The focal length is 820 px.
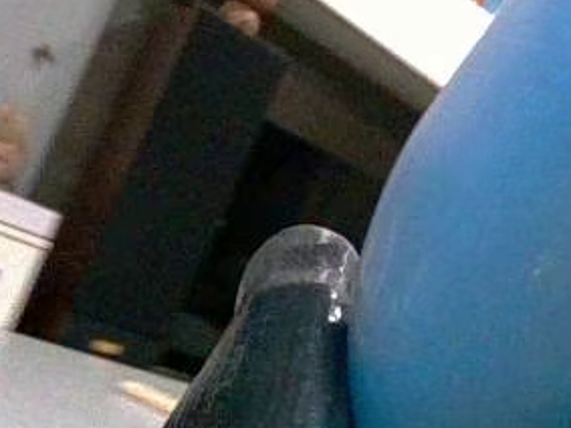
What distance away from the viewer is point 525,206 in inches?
2.28

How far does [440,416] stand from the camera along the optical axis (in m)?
0.065

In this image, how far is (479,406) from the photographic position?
0.211ft

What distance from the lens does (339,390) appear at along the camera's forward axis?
2.67 inches

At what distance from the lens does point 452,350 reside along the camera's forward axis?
6.3cm

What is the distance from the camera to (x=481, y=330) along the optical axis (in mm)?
62

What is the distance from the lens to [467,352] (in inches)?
2.46

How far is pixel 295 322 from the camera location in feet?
0.237
